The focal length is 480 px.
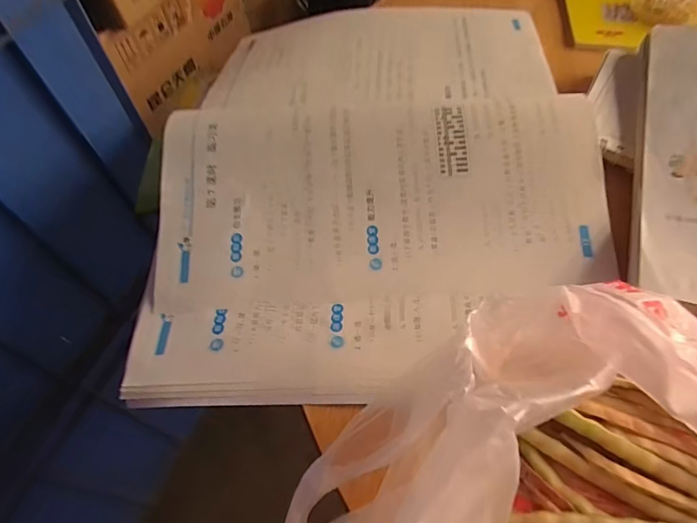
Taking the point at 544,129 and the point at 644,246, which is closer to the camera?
the point at 644,246

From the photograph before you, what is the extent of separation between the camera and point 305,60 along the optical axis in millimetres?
445

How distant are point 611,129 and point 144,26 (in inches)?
20.11

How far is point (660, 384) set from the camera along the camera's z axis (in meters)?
0.17

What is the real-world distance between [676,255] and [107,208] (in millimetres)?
472

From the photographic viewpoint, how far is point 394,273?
30.7 cm

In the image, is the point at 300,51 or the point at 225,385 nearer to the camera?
the point at 225,385

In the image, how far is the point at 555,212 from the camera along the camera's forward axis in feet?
1.01

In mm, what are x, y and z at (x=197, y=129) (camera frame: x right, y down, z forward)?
(-104, -92, 345)

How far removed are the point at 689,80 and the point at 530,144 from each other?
0.481ft

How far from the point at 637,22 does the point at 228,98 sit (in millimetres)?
402

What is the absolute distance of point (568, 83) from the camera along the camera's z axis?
42.6 centimetres

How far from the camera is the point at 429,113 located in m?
0.33

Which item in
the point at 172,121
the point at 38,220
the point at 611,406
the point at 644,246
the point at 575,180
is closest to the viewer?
the point at 611,406

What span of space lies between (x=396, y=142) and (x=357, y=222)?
60 millimetres

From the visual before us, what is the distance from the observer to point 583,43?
1.469 ft

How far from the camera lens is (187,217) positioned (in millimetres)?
328

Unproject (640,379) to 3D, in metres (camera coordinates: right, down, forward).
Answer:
(0.109, 0.044, 0.172)

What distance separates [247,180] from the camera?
13.12 inches

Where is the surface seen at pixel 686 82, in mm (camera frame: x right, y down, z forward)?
(254, -135, 343)

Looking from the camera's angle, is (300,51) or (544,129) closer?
(544,129)

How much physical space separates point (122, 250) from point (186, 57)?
29.4 cm

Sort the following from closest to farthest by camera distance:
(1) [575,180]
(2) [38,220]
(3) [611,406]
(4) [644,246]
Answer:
(3) [611,406], (4) [644,246], (1) [575,180], (2) [38,220]
